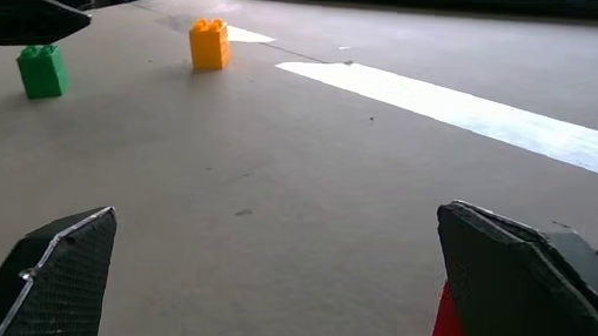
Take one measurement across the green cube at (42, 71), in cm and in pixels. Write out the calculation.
True size ≈ 3.8 cm
Edges: (21, 76), (64, 67)
Apparent size = √((64 - 21)² + (76 - 67)²) = 44 px
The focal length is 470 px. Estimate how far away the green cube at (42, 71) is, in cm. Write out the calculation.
Depth = focal length × true size / apparent size = 470 × 3.8 / 44 = 40.6 cm
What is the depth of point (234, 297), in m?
0.20
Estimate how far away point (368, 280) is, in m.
0.20
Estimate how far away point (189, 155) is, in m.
0.30
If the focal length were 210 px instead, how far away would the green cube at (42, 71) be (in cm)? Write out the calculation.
Depth = focal length × true size / apparent size = 210 × 3.8 / 44 = 18.1 cm
